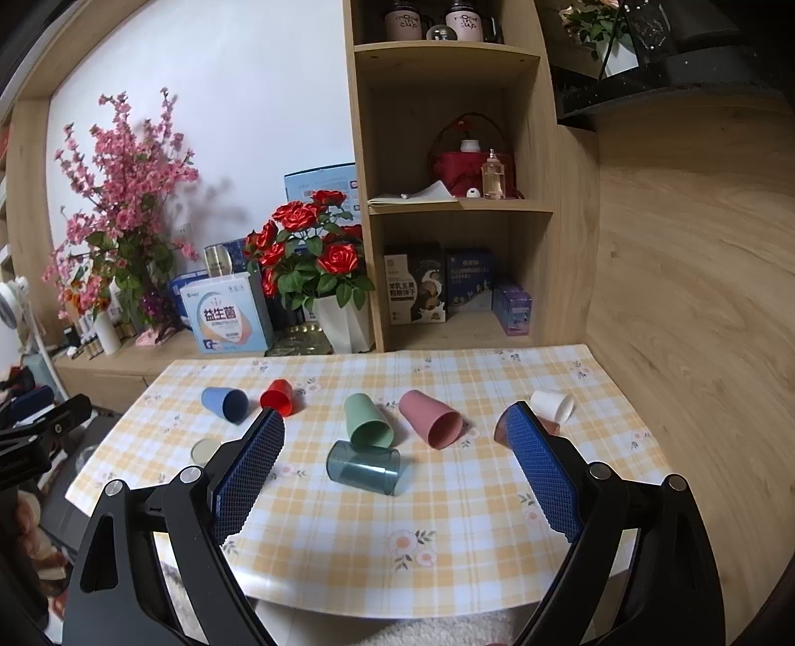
Tap the small white cup at pixel (556, 407) on its right side, camera view. Does the small white cup at pixel (556, 407) end up farther or closer, relative to the green cup at pixel (362, 416)?
Answer: closer
Gust hitting the small white cup at pixel (556, 407) on its outward-facing side: would it move left or right in the photo?
Answer: left
